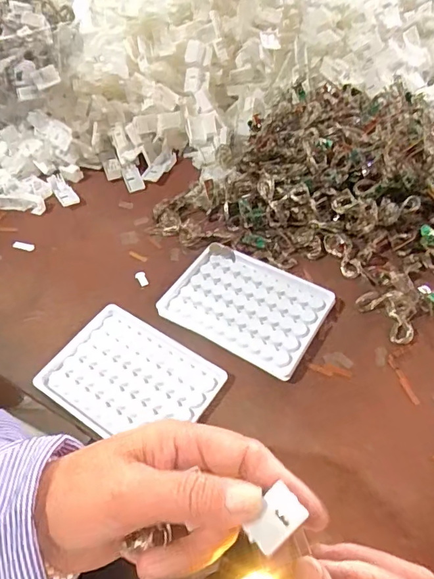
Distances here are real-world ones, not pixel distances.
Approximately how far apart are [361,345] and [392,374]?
0.112ft

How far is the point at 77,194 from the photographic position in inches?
20.82

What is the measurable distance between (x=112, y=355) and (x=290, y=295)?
0.534ft

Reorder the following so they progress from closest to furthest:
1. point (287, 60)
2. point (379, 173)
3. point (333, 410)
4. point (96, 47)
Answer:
point (333, 410), point (379, 173), point (96, 47), point (287, 60)

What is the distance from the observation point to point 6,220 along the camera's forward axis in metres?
0.511

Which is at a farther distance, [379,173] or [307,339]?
[379,173]

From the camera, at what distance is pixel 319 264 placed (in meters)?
0.448

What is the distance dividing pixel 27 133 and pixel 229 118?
0.244m

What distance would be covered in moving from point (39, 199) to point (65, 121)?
0.347 ft

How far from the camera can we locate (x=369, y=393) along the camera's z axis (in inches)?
14.12

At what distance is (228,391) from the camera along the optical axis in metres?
0.360

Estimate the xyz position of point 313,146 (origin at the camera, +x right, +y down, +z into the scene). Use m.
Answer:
(0.094, -0.139, 0.443)

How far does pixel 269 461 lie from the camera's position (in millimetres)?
232

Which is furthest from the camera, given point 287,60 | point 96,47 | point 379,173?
point 287,60

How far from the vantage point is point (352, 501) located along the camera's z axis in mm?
311

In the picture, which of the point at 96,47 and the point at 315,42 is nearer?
the point at 96,47

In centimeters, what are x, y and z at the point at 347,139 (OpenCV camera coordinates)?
(13.8, -15.8, 47.9)

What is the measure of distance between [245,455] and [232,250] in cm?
24.1

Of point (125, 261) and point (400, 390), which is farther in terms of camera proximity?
point (125, 261)

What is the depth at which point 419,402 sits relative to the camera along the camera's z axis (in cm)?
35.1

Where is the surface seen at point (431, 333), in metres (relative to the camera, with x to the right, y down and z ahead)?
(0.184, 0.038, 0.389)

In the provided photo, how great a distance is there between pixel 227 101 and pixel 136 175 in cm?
17.1

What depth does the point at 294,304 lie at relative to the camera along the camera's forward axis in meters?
0.400
